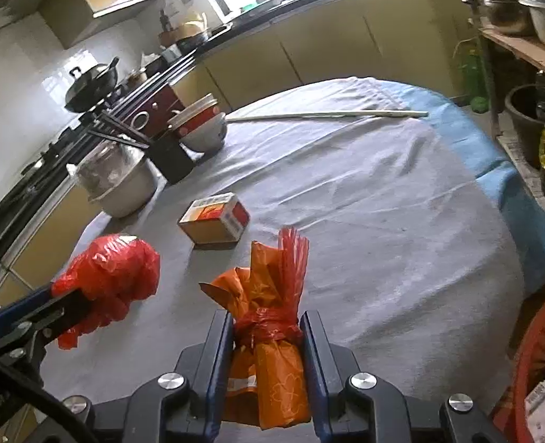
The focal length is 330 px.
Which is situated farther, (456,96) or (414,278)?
(456,96)

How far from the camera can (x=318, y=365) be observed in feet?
0.274

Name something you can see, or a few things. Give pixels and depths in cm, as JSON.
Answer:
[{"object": "orange wrapper", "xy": [271, 363], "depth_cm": 9.3}]

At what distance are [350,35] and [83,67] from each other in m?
1.471

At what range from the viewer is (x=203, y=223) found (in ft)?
1.375

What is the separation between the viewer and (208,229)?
42.5 centimetres

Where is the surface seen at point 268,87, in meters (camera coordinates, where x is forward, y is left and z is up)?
(1.605, 0.017, 0.701)

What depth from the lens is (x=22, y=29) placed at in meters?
1.113

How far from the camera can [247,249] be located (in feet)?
1.323

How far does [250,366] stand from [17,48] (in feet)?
6.203

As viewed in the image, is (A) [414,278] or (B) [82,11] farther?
(B) [82,11]

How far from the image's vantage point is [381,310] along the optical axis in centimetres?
25.5

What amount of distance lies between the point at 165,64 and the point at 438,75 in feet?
5.065

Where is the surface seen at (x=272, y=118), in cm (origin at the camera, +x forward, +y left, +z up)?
(69.3, 0.0, 22.7)

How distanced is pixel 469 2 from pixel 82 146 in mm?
1226

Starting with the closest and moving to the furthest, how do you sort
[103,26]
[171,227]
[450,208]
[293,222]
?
[450,208], [293,222], [171,227], [103,26]

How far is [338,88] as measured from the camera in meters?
0.651

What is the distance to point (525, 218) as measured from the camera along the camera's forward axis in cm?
27.3
